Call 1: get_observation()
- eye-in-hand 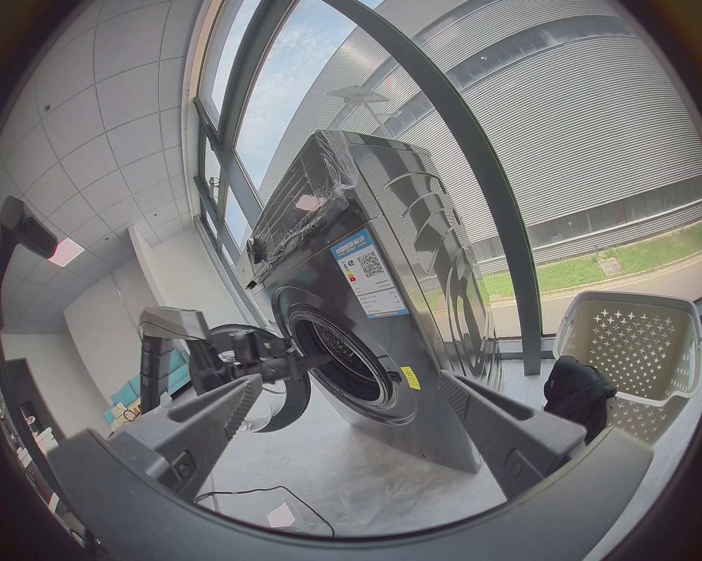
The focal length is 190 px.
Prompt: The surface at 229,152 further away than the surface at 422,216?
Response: Yes

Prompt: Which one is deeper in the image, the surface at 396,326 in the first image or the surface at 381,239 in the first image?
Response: The surface at 396,326 in the first image

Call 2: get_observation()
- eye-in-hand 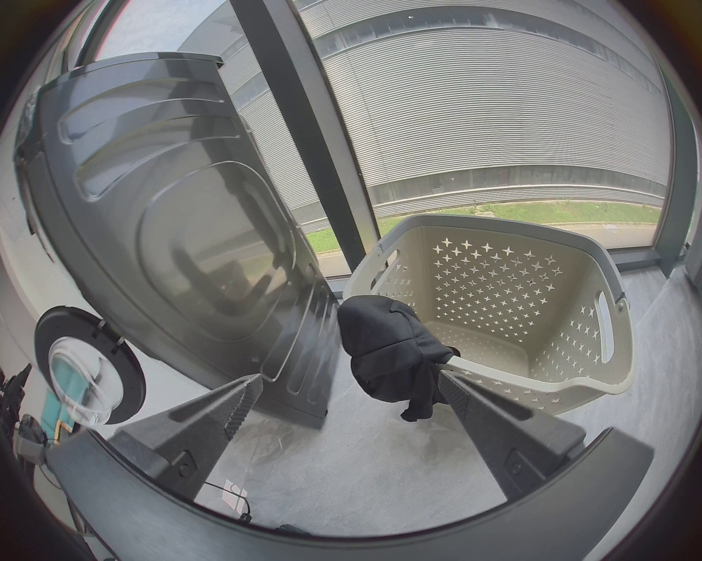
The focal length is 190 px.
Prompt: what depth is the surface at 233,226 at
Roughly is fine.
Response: 28 centimetres

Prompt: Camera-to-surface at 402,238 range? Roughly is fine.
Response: 37 centimetres

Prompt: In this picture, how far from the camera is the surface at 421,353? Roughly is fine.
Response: 19 centimetres

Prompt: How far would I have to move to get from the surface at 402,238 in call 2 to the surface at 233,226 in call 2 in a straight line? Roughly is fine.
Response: 31 centimetres

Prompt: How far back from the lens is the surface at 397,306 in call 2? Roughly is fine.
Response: 25 centimetres

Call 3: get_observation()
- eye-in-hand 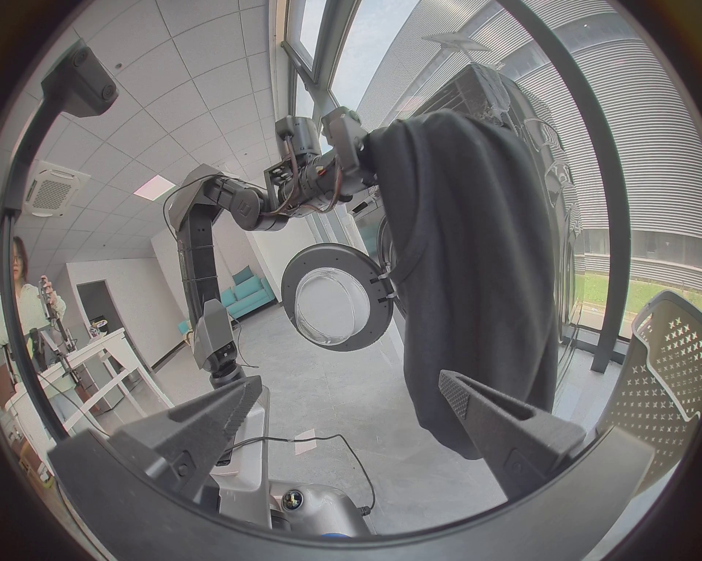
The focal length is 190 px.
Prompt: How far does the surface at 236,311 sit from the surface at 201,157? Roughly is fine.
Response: 329 centimetres

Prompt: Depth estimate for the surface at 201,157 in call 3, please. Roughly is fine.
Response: 244 centimetres

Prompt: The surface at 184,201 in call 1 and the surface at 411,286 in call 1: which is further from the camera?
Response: The surface at 184,201 in call 1

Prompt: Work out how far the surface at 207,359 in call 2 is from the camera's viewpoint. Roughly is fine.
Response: 21 centimetres

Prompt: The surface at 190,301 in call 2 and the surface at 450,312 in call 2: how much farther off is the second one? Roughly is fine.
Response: 25 centimetres

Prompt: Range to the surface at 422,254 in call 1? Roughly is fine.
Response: 25 centimetres

